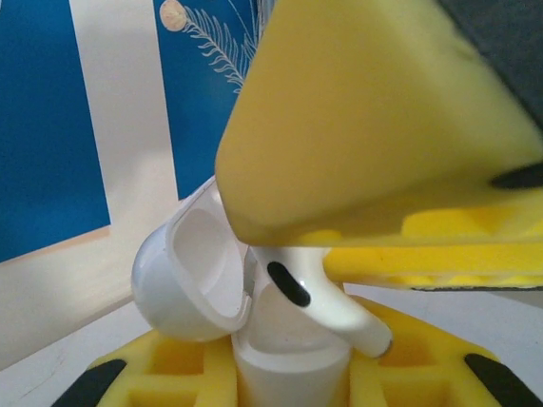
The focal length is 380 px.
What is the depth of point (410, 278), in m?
0.070
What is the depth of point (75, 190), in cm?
52.3
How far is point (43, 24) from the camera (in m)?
0.464
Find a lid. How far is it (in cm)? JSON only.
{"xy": [189, 283], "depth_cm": 5.3}
